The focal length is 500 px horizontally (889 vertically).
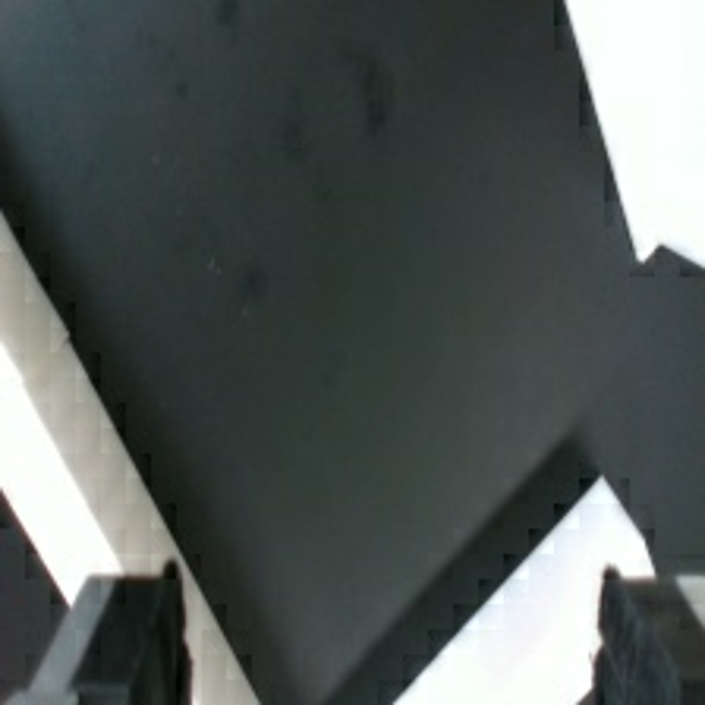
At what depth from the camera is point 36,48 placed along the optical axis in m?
0.172

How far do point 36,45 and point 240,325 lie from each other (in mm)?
88

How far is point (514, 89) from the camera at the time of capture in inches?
7.15

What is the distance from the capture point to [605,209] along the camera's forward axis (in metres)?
0.191

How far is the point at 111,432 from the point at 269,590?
0.072 metres

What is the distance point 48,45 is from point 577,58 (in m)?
0.187

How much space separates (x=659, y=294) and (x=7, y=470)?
9.35 inches

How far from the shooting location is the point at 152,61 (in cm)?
17.4

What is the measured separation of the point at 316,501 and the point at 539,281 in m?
0.102

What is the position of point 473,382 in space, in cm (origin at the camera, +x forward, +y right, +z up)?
(19.9, 4.7, -0.8)

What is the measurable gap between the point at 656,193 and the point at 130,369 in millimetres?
198

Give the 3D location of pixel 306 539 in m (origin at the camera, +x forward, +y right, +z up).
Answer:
(0.207, -0.021, -0.045)

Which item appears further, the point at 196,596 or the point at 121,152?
the point at 196,596

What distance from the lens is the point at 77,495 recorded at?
0.165 metres

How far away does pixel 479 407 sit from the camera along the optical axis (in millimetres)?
201

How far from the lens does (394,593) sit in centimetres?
21.3

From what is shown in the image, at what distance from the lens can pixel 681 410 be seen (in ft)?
0.675

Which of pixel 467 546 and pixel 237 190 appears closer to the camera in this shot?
pixel 237 190

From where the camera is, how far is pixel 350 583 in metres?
0.211

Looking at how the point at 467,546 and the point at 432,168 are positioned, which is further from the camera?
the point at 467,546

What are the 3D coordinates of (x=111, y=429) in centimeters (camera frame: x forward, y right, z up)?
(19.2, -9.5, -1.8)
